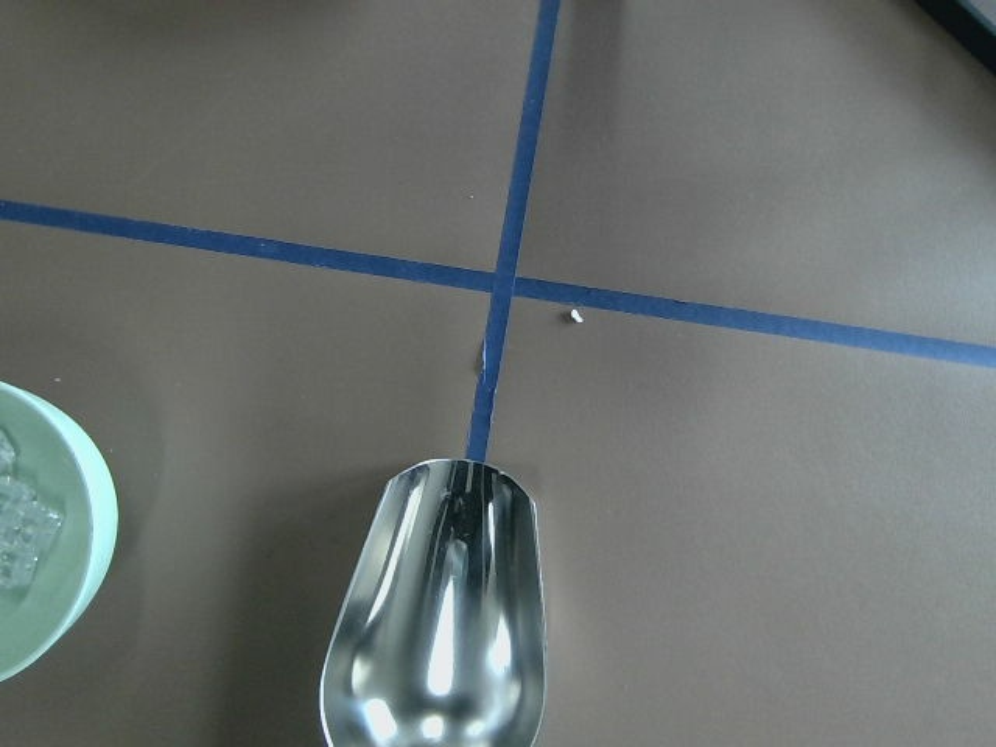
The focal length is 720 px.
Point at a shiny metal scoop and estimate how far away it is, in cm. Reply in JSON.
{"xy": [438, 652], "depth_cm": 32.6}
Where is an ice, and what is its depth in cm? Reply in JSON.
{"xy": [28, 525], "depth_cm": 35.4}
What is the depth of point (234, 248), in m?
0.363
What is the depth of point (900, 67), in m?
0.361
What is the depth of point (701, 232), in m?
0.359
